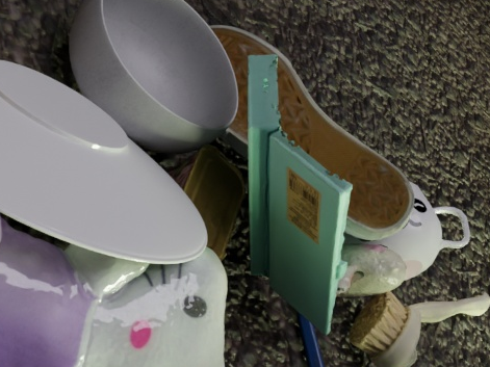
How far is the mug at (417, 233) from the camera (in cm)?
87.0
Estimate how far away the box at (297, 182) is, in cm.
68.5
